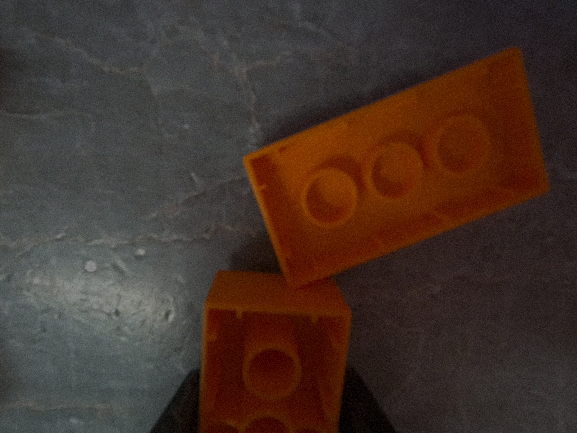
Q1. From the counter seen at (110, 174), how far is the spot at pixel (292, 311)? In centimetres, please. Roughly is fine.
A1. 6 cm

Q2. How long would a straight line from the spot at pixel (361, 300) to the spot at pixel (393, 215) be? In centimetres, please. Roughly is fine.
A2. 3 cm

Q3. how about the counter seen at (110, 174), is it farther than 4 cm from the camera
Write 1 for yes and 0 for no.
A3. 1

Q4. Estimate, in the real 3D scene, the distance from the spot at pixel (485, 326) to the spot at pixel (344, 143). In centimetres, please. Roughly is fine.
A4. 7 cm

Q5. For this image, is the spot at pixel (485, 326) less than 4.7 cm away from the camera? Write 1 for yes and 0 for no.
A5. 0

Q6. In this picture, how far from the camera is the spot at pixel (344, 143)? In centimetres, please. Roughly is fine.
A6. 8 cm

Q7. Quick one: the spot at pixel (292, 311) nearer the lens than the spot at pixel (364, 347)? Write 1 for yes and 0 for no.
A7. 1

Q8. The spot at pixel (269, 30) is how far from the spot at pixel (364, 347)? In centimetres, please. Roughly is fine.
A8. 9 cm

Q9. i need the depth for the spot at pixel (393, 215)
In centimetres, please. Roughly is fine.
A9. 8 cm

